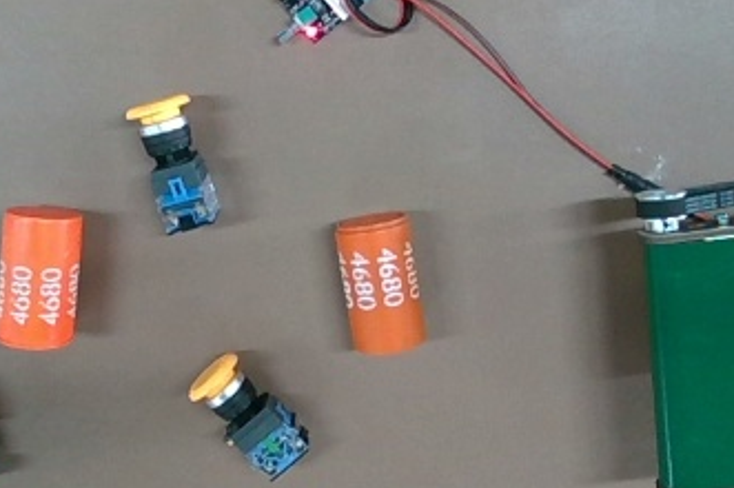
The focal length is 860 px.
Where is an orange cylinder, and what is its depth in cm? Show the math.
Location: (378, 269)
Endpoints: (371, 216), (391, 352)
Span in pixels = √((391 - 371)² + (352 - 216)²) = 137 px
Real span ≈ 8.1 cm
Distance from the camera = focal length · real span / span in pixels = 860 · 8.1 / 137 = 50.8 cm
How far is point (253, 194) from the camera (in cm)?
54.1
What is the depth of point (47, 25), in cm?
52.4
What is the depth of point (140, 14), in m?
0.52
